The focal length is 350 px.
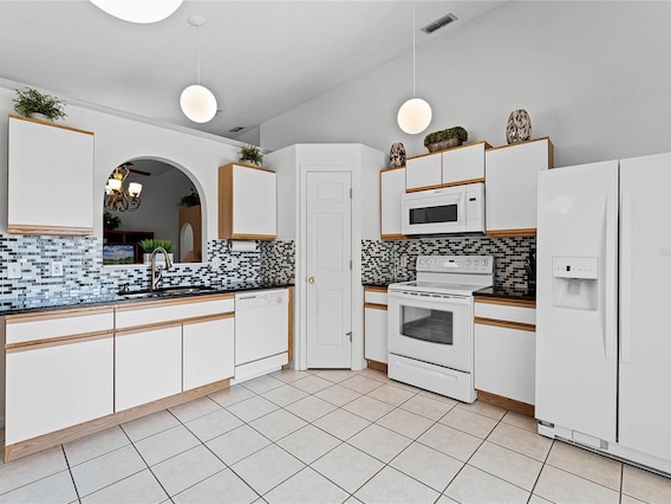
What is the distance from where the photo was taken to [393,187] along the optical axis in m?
3.64

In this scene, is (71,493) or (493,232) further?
(493,232)

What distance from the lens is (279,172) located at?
153 inches

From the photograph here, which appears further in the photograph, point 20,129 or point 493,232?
point 493,232

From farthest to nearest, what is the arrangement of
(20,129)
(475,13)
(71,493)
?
(475,13) > (20,129) > (71,493)

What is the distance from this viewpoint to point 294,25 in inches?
129

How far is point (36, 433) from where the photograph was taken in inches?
82.0

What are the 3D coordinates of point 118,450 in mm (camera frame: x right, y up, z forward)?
(-1367, -1245, 2150)

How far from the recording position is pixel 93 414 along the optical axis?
2299 mm

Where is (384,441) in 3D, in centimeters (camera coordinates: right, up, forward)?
(32, -123, 228)

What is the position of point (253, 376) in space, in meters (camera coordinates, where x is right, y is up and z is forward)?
(-0.80, -1.20, 3.34)

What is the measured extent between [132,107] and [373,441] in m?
5.13

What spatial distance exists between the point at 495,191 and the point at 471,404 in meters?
1.76

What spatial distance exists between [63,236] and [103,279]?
47 centimetres

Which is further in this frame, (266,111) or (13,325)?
(266,111)

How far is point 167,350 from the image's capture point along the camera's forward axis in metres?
2.68

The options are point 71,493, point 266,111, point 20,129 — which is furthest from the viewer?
point 266,111

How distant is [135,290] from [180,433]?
1.41 m

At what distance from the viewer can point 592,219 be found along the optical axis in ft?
7.12

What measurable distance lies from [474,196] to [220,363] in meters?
2.64

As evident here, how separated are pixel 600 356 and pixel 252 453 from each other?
219cm

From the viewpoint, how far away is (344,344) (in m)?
3.66

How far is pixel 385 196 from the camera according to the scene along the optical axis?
12.1 feet
